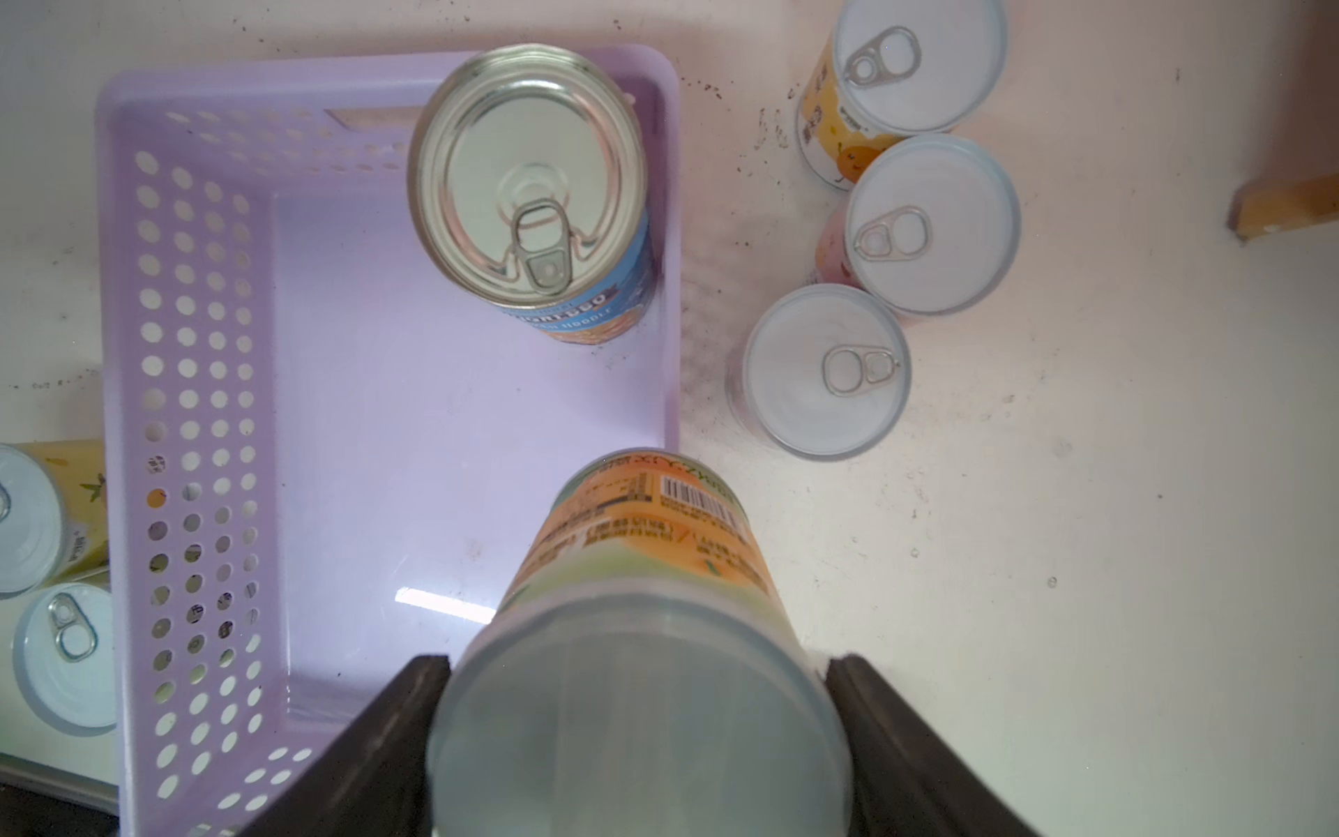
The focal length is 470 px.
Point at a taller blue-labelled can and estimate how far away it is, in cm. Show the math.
Location: (527, 155)
Edge pixels: (410, 206), (647, 187)
Size in the image = sqrt((647 - 410)^2 + (206 - 187)^2) = 238 px
Physical size: about 8.8 cm
Distance = focal length * physical size / size in the image = 470 * 8.8 / 238 = 17.4 cm
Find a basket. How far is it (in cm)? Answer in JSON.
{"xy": [351, 428], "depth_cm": 28.8}
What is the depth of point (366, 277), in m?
0.284
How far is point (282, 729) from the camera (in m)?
0.288
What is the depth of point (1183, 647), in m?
0.268
